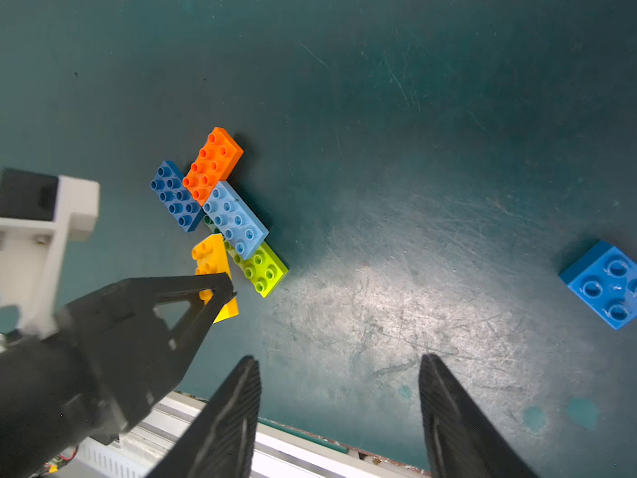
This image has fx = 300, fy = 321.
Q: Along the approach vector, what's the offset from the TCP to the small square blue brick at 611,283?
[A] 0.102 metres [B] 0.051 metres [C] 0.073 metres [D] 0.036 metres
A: C
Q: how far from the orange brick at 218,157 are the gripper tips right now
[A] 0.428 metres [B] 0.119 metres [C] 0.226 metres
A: C
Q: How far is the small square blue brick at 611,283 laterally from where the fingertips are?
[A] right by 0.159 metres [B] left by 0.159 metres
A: A
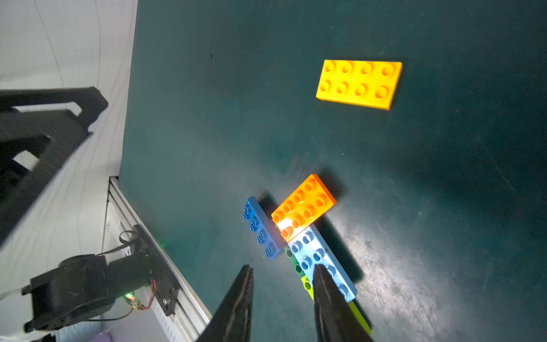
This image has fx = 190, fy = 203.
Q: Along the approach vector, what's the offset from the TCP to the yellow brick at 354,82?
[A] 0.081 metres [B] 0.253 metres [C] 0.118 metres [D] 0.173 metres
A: C
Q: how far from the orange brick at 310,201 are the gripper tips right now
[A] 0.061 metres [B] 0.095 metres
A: B
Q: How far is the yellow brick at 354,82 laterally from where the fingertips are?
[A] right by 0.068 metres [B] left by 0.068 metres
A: A
